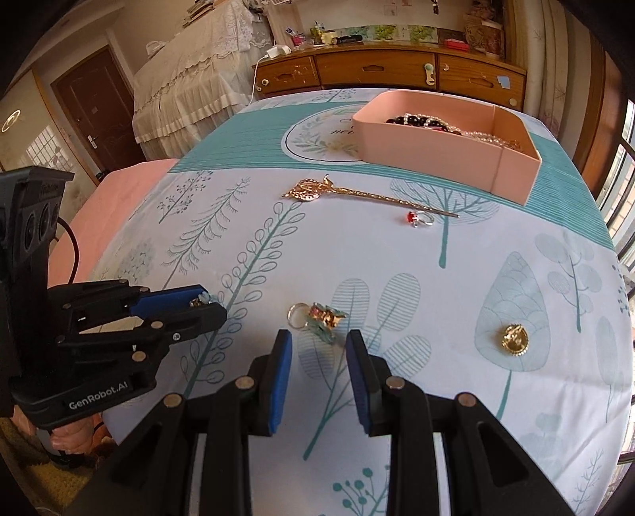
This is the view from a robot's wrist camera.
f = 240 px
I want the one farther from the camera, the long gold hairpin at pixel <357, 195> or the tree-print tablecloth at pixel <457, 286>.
long gold hairpin
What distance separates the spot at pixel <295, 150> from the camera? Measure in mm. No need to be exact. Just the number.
272
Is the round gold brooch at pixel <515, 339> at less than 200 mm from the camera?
yes
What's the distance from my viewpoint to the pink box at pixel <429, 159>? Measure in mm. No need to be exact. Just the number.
183
